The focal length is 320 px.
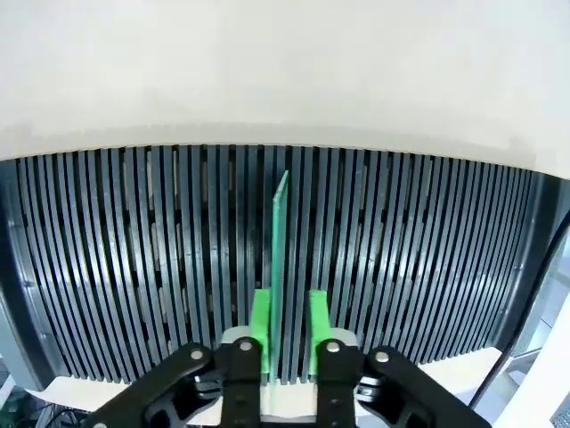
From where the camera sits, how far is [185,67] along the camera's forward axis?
0.564 ft

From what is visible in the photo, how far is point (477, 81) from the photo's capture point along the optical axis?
201 mm

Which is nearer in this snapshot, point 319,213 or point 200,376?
point 200,376

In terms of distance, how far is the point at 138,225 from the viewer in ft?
0.577

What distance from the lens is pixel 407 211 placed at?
20.1 cm

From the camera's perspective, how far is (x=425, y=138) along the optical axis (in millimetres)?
209

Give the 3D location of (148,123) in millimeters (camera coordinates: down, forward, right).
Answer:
(-60, 178, -84)

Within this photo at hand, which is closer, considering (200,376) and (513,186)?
(200,376)

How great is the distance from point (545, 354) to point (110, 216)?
23.42 inches

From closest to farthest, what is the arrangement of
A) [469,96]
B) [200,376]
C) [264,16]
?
[200,376] < [264,16] < [469,96]

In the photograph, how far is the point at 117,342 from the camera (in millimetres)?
199

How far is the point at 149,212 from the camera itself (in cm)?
17.8

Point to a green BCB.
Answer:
(280, 232)

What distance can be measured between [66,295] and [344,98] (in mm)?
229

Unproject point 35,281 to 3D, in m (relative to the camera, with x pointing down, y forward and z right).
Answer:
(0.042, 0.172, -0.175)

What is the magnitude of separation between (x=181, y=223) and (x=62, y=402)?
254mm

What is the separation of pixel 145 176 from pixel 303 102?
0.105m

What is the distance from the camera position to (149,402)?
2.97 inches
